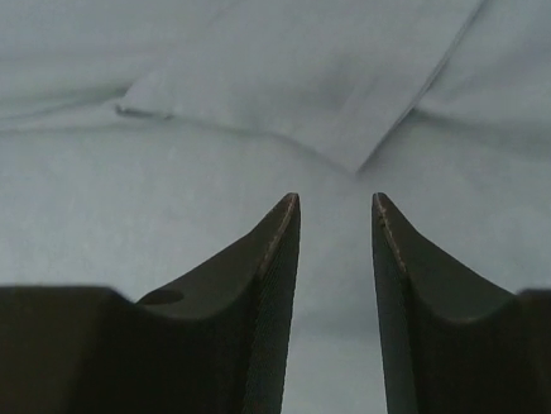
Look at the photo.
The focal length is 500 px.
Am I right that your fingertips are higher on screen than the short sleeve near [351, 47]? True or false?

False

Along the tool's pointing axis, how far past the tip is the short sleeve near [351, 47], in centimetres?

9.8 centimetres

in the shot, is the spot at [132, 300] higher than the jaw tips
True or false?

False

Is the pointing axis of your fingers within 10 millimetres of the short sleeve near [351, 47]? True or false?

False

